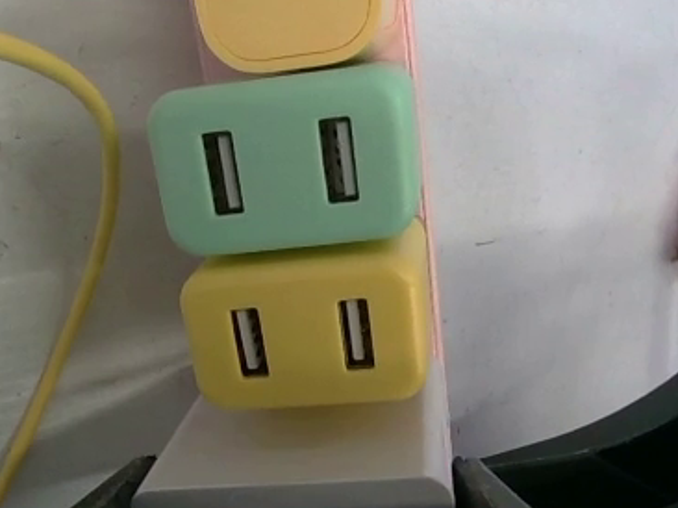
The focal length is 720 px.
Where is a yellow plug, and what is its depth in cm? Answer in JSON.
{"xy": [319, 325], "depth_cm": 11.4}
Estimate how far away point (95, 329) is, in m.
0.16
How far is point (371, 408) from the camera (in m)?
0.13
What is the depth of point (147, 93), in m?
0.16
